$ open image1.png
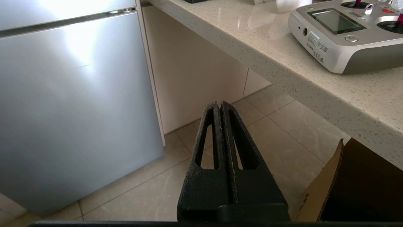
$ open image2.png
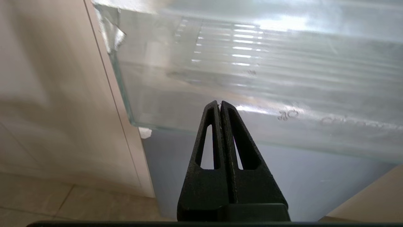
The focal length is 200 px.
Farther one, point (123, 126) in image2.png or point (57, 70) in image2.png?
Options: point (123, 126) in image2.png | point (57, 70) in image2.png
point (123, 126) in image2.png
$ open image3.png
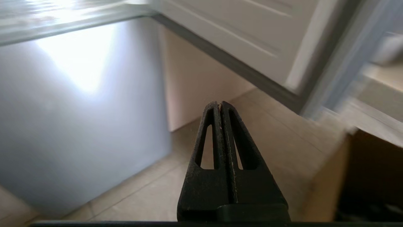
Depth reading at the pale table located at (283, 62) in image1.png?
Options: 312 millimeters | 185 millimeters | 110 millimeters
312 millimeters
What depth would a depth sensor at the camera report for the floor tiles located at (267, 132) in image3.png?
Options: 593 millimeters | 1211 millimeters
1211 millimeters
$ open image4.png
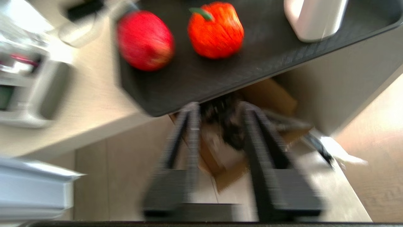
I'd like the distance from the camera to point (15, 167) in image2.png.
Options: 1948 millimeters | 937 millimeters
937 millimeters
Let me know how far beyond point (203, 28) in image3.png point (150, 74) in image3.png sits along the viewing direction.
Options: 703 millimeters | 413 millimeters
413 millimeters
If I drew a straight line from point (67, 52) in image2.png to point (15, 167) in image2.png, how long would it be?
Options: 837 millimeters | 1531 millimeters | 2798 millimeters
837 millimeters
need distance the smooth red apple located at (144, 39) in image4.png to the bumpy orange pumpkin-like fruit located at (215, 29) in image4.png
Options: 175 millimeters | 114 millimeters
114 millimeters
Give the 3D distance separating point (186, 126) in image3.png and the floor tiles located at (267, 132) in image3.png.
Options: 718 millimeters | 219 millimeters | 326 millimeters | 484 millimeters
484 millimeters
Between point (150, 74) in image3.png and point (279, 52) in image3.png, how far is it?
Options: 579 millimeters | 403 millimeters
579 millimeters
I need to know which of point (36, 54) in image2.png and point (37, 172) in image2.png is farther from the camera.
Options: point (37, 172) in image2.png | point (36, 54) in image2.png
point (37, 172) in image2.png
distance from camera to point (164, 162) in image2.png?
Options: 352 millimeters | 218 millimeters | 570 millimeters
570 millimeters
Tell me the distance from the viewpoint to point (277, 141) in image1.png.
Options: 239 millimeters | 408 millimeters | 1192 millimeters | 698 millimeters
1192 millimeters
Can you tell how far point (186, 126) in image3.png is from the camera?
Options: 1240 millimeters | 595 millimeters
1240 millimeters
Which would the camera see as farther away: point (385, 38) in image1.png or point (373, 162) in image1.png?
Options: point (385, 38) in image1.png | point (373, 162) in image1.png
point (373, 162) in image1.png
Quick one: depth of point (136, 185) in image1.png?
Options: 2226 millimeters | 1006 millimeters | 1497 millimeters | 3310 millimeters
1006 millimeters
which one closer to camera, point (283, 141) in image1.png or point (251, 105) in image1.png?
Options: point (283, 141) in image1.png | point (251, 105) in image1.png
point (283, 141) in image1.png
